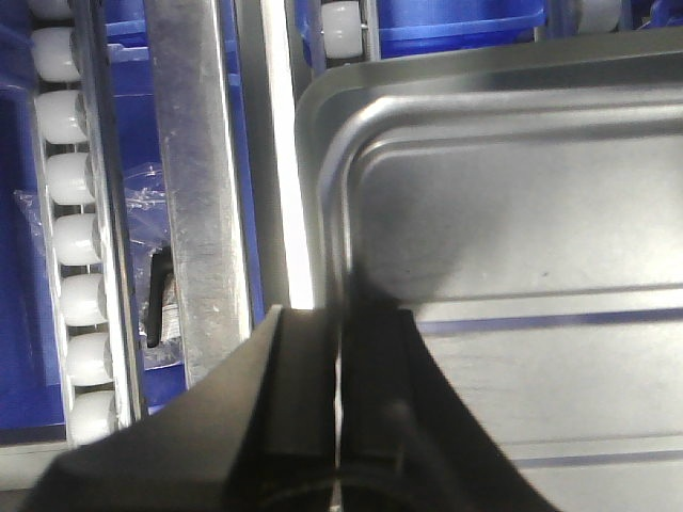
Question: What's the range from the camera to the spot at pixel column 471, row 214? No need to be exact. Say it as you would aloud.
Answer: Thirteen centimetres

Question: Which is closer to the camera if you compare the spot at pixel column 233, row 256 and the spot at pixel column 479, row 105?
Answer: The spot at pixel column 479, row 105

Question: At what distance from the camera does the spot at pixel column 384, row 188 appear? No need to be exact. Say it as you would aloud.
Answer: Thirteen centimetres

